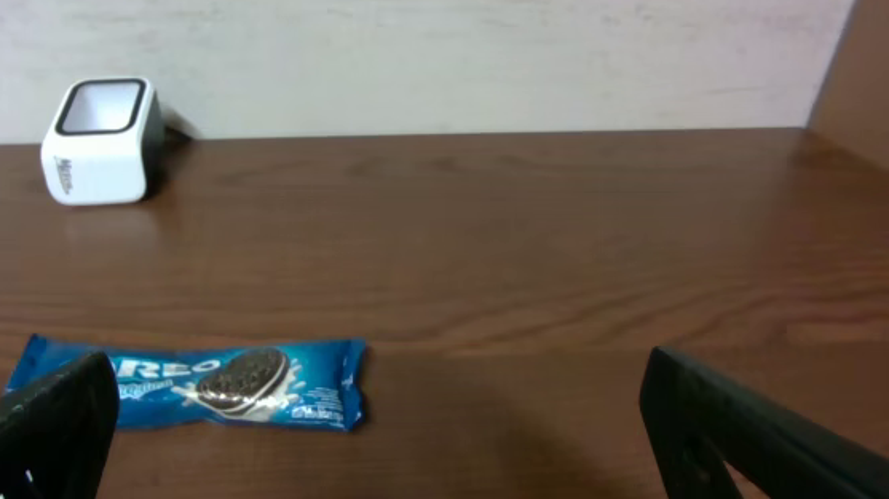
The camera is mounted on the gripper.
**What's the forward offset of the Oreo pack from the fingertips along the tool axis (cm)? Format: JSON**
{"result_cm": 14.4}

**How far do I need to slide sideways to line up with the Oreo pack (cm)? Format: JSON Use signs: + is right.**
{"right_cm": -9.8}

